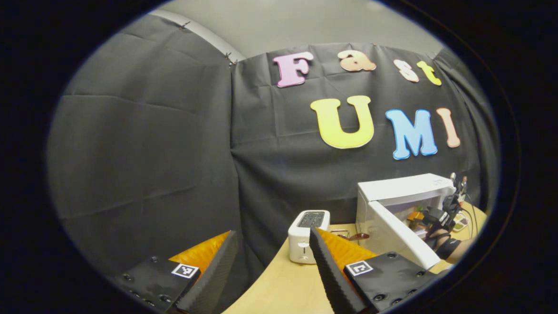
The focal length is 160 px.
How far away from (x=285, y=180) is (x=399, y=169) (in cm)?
66.9

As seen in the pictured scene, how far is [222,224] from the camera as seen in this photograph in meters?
0.68

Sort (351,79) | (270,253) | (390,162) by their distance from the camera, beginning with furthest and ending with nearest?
(270,253) → (351,79) → (390,162)

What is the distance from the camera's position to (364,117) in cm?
73.0

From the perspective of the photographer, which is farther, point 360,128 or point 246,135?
point 246,135

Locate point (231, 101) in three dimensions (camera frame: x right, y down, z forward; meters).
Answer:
(-0.335, -0.454, 0.982)

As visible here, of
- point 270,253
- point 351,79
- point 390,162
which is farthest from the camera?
point 270,253

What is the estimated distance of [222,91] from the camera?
0.90 meters

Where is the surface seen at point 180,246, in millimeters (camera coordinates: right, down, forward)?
(-406, 422, 430)

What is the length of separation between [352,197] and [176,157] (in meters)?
0.89

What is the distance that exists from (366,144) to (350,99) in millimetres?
312

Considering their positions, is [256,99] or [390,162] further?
[256,99]

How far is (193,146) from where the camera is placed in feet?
2.09

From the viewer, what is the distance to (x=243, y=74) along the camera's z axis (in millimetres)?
1029

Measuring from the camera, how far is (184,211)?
20.17 inches

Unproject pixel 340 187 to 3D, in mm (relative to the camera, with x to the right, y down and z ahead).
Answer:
(325, 179, 745)

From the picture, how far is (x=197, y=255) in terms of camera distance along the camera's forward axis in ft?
0.26

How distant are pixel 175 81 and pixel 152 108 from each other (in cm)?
23.3

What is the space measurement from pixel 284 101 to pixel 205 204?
79.5 cm

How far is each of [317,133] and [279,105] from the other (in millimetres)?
314

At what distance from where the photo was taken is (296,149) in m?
0.82

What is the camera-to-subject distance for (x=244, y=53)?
217.3 centimetres

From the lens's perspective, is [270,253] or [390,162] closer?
[390,162]
